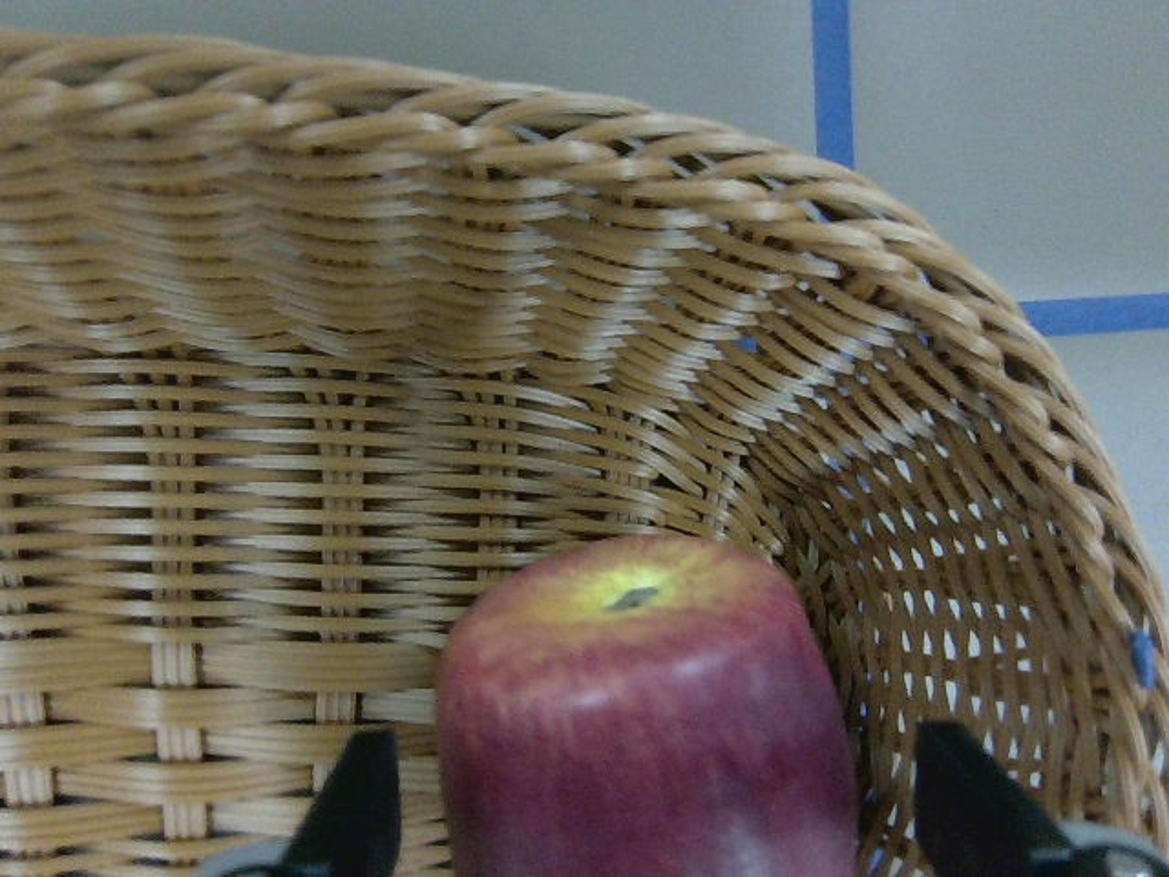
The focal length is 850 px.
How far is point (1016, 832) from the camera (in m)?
0.110
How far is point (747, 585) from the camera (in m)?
0.159
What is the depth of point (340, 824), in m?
0.116
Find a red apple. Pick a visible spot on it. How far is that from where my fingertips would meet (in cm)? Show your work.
Where the fingertips would meet: pixel (650, 744), depth: about 16.0 cm
Red apple: pixel (638, 702), depth: about 14.0 cm
Forward = object depth - fingertip depth = 14.0 - 16.0 = -2.0 cm
Right of the fingertips: about -0.3 cm
Down from the fingertips: about -1.4 cm
Distance = sqrt(forward^2 + right^2 + down^2) = sqrt((-2.0)^2 + (-0.3)^2 + (-1.4)^2) = 2.5 cm
